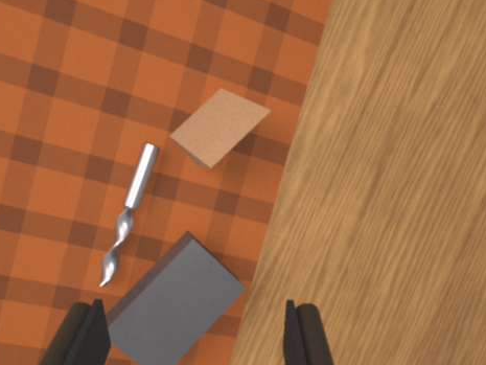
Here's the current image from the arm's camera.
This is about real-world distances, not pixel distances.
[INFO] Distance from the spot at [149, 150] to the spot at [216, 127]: 2 inches
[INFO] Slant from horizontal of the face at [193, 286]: 0°
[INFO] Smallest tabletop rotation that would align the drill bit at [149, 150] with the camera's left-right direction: 69°
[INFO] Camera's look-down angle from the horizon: 74°
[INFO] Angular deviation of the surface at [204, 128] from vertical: 29°
